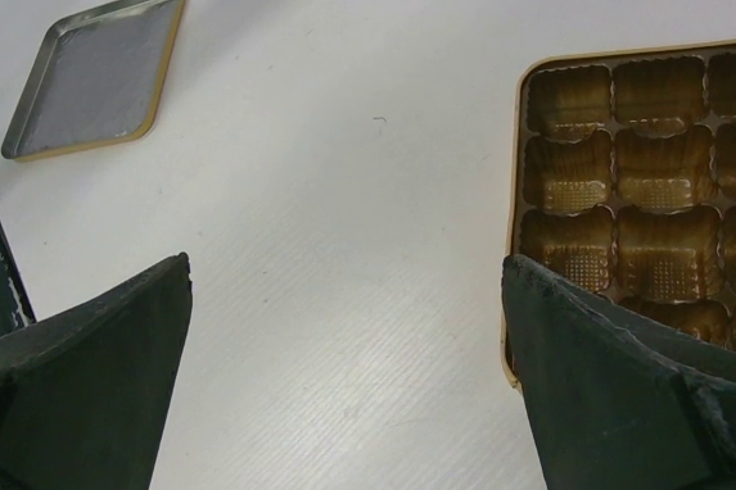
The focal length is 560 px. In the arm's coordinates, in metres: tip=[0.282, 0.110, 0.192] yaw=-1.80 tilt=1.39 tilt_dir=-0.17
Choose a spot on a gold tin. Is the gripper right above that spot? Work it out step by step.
Gold tin: at (707, 150)
Spot straight below the gripper: (466, 385)
Gap right in the image ≈ 0.133 m
Gap up in the image ≈ 0.090 m
Image right, in the arm's axes = (cos(yaw), sin(yaw)) = (cos(-1.80), sin(-1.80)) = (-0.227, -0.974)
Image up, in the arm's axes = (-sin(yaw), cos(yaw)) = (0.974, -0.227)
Move = gap right * image right + gap up * image up = 0.133 * (-0.227, -0.974) + 0.090 * (0.974, -0.227) = (0.057, -0.150) m
Goal = tip + move = (0.282, 0.110) + (0.057, -0.150) = (0.339, -0.040) m
Length of the move = sqrt(0.057^2 + (-0.150)^2) = 0.160 m
Lined up (within 0.02 m)? 0.160 >= 0.02, so no
